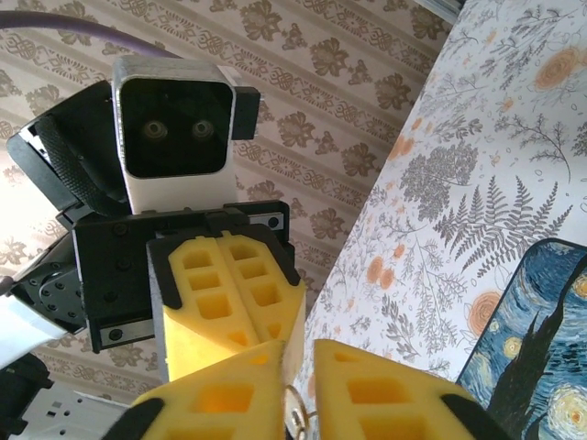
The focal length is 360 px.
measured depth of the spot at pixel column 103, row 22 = 23 inches
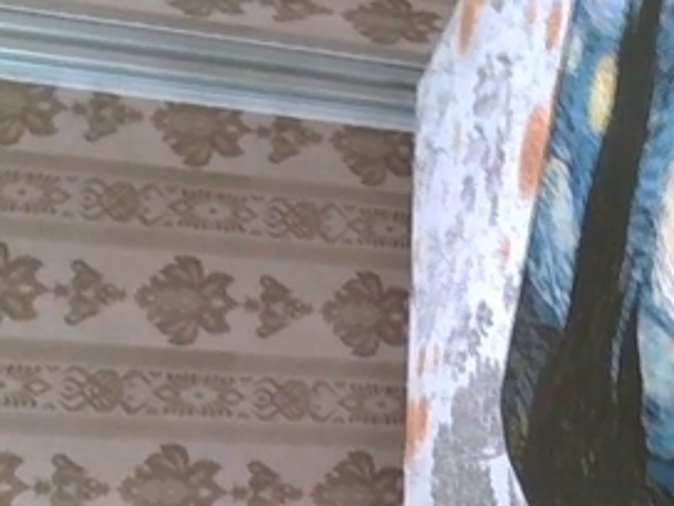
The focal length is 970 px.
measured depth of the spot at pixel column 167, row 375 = 29 inches
